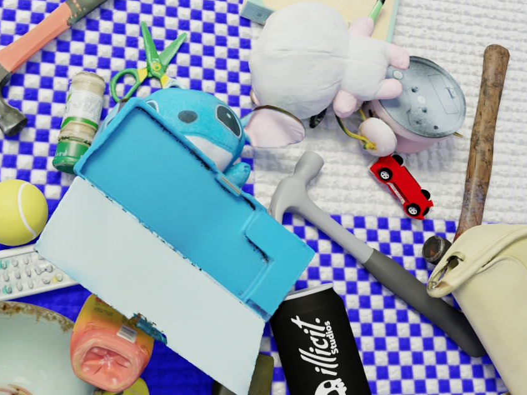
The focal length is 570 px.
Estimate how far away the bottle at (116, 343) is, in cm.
53.4
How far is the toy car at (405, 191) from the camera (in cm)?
70.0
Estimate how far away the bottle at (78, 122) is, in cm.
61.9
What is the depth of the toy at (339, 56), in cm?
65.8
